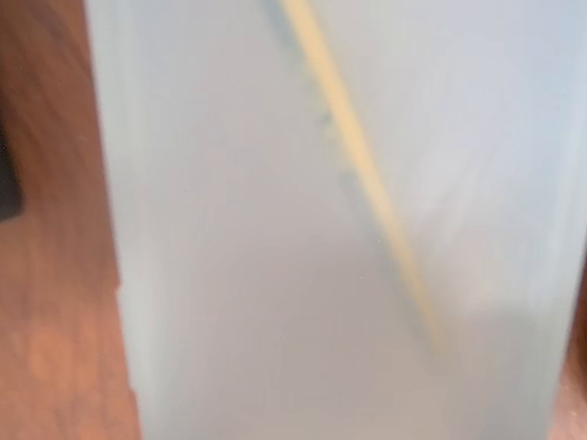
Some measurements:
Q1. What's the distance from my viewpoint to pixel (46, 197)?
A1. About 6.1 inches.

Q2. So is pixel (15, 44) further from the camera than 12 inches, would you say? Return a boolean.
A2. False

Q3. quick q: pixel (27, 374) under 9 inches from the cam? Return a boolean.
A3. True

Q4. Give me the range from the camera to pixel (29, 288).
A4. About 6.5 inches.

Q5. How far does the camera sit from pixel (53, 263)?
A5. About 6.3 inches.

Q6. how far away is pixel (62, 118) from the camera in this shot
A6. About 5.8 inches.

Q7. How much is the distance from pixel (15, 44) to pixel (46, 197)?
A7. About 1.9 inches.

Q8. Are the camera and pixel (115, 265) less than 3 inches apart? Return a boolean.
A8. False

